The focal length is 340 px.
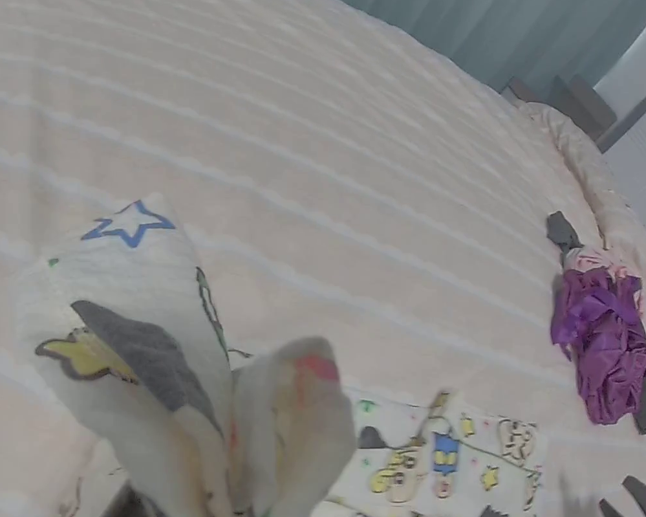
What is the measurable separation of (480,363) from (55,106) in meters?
0.522

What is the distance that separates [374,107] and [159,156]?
384 mm

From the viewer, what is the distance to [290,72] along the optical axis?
48.0 centimetres

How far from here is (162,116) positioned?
12.17 inches

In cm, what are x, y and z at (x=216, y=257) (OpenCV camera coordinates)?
(-8.4, -0.1, 26.0)

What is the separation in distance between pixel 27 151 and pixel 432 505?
1.522 ft

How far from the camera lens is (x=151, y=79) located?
1.090 feet

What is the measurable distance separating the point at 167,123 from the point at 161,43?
0.189 meters

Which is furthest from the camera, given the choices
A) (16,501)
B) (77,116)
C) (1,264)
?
(77,116)

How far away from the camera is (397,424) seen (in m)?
0.268

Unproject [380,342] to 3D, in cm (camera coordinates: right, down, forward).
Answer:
(5.2, 7.3, 30.2)

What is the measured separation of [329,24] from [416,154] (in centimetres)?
43.6

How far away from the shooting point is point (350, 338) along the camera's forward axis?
28.8cm

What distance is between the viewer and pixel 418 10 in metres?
1.158

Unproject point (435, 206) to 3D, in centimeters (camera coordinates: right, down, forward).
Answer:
(15.3, -6.9, 46.4)

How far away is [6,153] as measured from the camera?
0.199m

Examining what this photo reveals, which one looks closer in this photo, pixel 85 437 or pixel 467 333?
pixel 85 437

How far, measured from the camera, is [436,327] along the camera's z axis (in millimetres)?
349

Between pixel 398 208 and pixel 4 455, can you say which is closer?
pixel 4 455

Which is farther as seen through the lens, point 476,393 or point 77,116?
point 476,393

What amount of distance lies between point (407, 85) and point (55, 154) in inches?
26.39

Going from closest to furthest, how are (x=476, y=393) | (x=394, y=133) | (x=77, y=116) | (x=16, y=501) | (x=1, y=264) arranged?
(x=16, y=501), (x=1, y=264), (x=77, y=116), (x=476, y=393), (x=394, y=133)

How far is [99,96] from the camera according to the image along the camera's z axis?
28.2 cm
